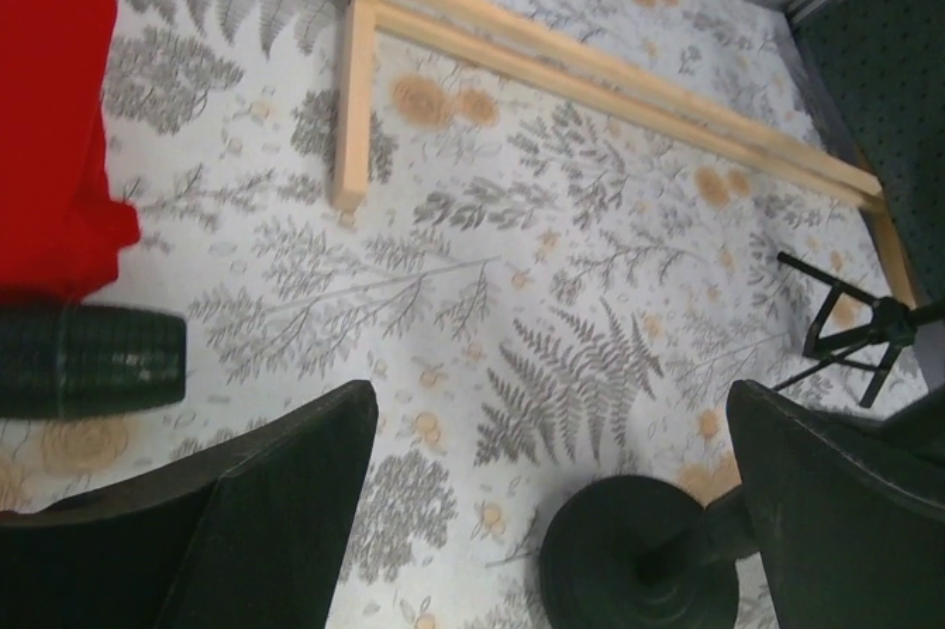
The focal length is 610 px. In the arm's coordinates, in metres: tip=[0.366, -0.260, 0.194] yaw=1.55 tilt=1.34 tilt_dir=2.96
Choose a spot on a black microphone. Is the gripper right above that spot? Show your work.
Black microphone: pixel (75, 362)
Spot straight below the gripper: (346, 476)
Error right in the image: about -0.110 m
Error up in the image: about 0.025 m
Image right, in the arm's axes = (cos(yaw), sin(yaw)) = (cos(1.55), sin(1.55)) = (0.021, 1.000)
Image up, in the arm's axes = (-sin(yaw), cos(yaw)) = (-1.000, 0.021)
Move = error right * image right + error up * image up = -0.110 * (0.021, 1.000) + 0.025 * (-1.000, 0.021) = (-0.027, -0.109) m
Goal = tip + move = (0.366, -0.260) + (-0.027, -0.109) = (0.339, -0.369) m
Distance to move = sqrt((-0.027)^2 + (-0.109)^2) = 0.112 m
Lined up (within 0.02 m)? 0.112 >= 0.02, so no
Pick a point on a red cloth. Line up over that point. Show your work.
Red cloth: pixel (26, 137)
Spot straight below the gripper: (346, 476)
Error right in the image: about -0.146 m
Error up in the image: about 0.108 m
Image right, in the arm's axes = (cos(yaw), sin(yaw)) = (cos(1.55), sin(1.55)) = (0.021, 1.000)
Image up, in the arm's axes = (-sin(yaw), cos(yaw)) = (-1.000, 0.021)
Move = error right * image right + error up * image up = -0.146 * (0.021, 1.000) + 0.108 * (-1.000, 0.021) = (-0.111, -0.144) m
Goal = tip + move = (0.366, -0.260) + (-0.111, -0.144) = (0.255, -0.404) m
Distance to move = sqrt((-0.111)^2 + (-0.144)^2) = 0.182 m
Lined up to begin with (within 0.02 m)? 0.182 >= 0.02, so no
